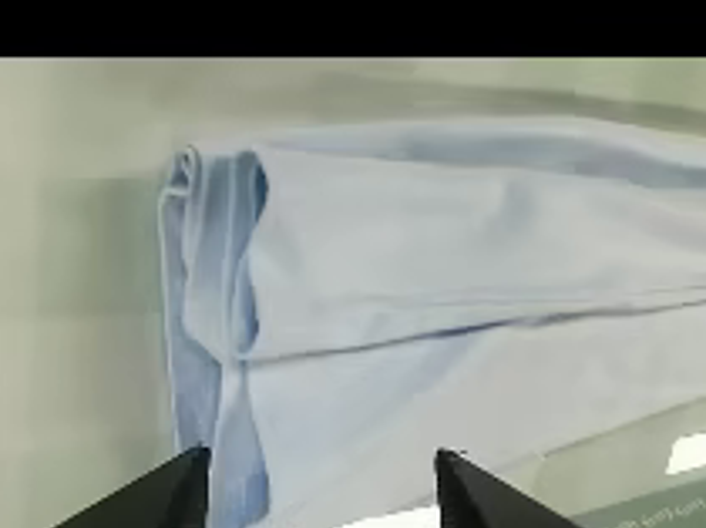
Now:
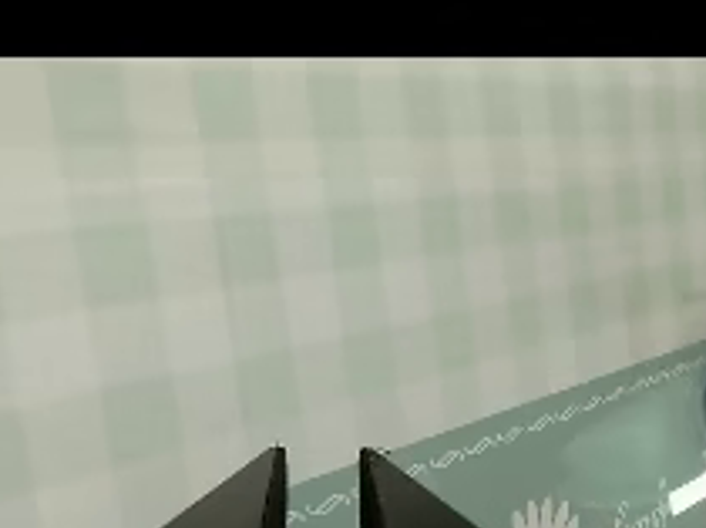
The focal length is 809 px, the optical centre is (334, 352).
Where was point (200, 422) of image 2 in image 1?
[508, 440]
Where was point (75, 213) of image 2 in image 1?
[481, 178]
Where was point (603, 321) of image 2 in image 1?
out of view
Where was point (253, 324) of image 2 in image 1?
[592, 339]
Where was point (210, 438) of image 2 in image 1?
[510, 460]
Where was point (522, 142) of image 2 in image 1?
out of view
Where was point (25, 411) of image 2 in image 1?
[361, 408]
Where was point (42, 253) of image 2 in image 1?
[434, 223]
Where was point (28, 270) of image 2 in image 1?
[415, 241]
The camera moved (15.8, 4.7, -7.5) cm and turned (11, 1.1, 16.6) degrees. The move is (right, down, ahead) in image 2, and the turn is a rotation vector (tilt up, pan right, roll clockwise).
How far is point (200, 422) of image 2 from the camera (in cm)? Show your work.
Same point in image 1: (508, 440)
Lens distortion: small
With the camera's turn undone = (508, 440) rotated by (-11, -1.1, -16.6) degrees = (539, 546)
Disparity in x = 539 − 200 = 339 px
Pixels from centre = 539 − 334 = 205 px
Depth = (focal length × move right − pixels from centre × move ahead) ÷ disparity = (809 × 15.8 − 205 × (-7.5)) ÷ 339 = (12782.2 − (-1537.5)) ÷ 339 = 14319.7 ÷ 339 = 42.2 cm
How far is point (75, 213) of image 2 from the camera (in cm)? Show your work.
Same point in image 1: (481, 178)
Lens distortion: small
With the camera's turn undone = (481, 178) rotated by (-11, -1.1, -16.6) degrees = (429, 303)
Disparity in x = 429 − 75 = 354 px
Pixels from centre = 429 − 334 = 95 px
Depth = (focal length × move right − pixels from centre × move ahead) ÷ disparity = (809 × 15.8 − 95 × (-7.5)) ÷ 354 = (12782.2 − (-712.5)) ÷ 354 = 13494.7 ÷ 354 = 38.1 cm
